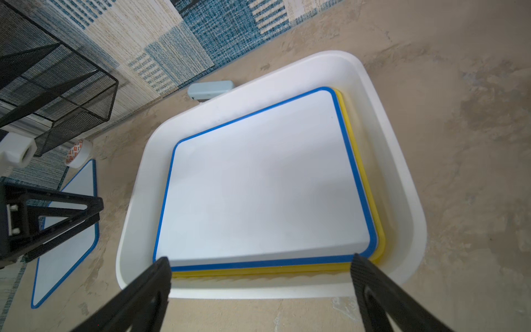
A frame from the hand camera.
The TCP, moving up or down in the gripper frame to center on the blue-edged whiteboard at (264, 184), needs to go 0.052 m down.
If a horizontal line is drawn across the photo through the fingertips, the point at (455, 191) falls above it.
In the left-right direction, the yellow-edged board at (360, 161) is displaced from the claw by 0.114 m to the right.
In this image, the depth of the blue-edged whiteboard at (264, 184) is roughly 0.261 m.
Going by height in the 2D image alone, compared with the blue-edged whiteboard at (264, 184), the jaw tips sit lower.
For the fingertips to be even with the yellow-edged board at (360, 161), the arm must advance 0.137 m.
